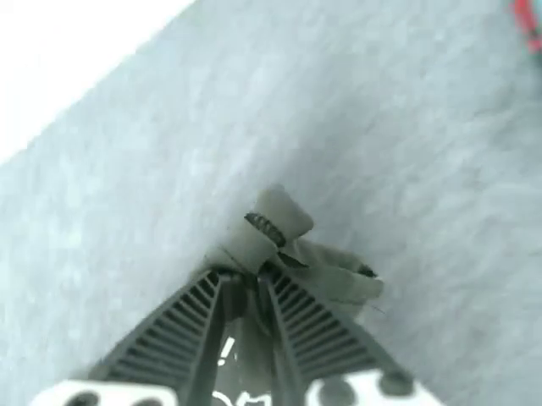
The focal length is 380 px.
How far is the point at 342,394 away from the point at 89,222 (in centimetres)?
22.8

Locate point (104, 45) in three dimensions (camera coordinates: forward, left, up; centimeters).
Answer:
(26.9, 11.1, 10.7)

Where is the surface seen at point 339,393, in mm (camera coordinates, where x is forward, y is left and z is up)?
(74, -14, -37)

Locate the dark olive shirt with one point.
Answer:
[292, 249]

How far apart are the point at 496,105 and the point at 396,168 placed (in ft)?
0.23

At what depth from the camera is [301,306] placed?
0.10 metres

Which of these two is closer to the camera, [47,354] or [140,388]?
[140,388]

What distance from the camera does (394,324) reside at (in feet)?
0.76

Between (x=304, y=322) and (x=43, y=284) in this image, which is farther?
(x=43, y=284)

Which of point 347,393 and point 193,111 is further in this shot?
point 193,111

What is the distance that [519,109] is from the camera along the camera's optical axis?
0.23m

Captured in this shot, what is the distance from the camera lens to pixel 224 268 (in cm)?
12.8

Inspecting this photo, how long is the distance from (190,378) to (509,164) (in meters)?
0.23

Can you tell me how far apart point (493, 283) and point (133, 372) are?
218 mm

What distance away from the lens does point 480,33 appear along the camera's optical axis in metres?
0.24

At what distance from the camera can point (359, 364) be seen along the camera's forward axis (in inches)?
3.32

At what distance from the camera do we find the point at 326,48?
25.1 centimetres

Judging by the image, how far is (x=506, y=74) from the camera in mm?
236
